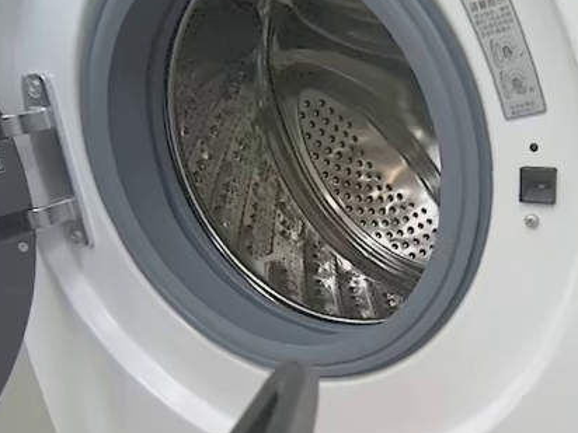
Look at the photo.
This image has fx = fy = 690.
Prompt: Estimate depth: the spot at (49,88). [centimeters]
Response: about 59.9 cm

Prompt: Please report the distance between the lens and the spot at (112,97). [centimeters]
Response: about 57.6 cm

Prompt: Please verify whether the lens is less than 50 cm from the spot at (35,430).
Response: nope

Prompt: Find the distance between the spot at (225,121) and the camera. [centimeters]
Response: about 85.9 cm

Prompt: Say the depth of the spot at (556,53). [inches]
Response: about 14.5 in

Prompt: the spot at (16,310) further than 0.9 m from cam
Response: nope

